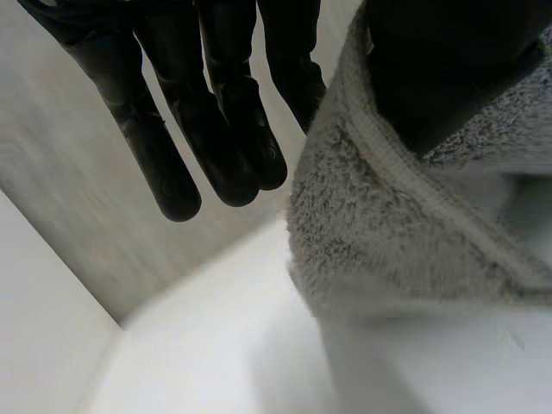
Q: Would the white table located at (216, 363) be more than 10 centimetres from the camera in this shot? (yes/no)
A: yes
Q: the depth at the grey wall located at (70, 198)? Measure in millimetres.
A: 609 millimetres
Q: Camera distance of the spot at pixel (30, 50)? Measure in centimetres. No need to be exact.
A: 56 centimetres
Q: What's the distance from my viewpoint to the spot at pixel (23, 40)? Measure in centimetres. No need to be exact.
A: 55 centimetres
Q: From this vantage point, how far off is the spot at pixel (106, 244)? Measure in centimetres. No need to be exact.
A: 64 centimetres
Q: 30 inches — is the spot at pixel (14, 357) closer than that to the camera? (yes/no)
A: yes
